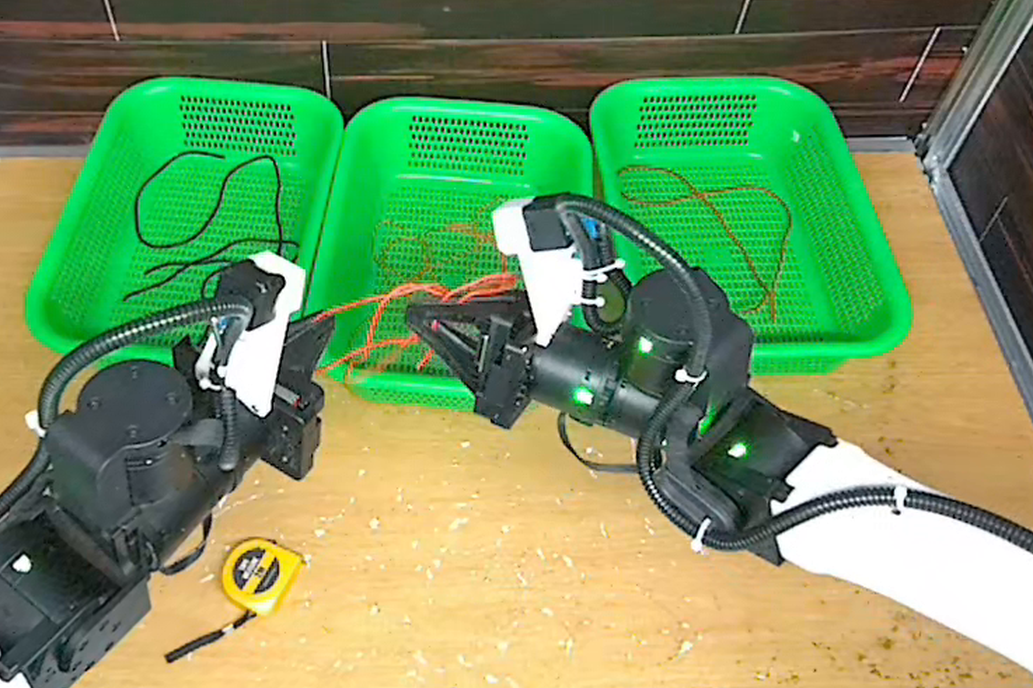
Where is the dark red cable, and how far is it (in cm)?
(771, 304), 106.6 cm
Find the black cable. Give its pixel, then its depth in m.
(279, 238), 1.134 m
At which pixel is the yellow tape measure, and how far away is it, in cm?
(260, 575), 88.5 cm
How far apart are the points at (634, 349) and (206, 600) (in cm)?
48.9
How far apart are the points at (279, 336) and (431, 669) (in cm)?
40.2
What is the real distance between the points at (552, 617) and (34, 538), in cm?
49.7
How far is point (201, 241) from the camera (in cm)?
113.7
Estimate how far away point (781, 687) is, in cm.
84.8
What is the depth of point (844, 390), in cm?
101.4
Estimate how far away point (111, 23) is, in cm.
110.1
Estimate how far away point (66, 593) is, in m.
0.518
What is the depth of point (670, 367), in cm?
58.4
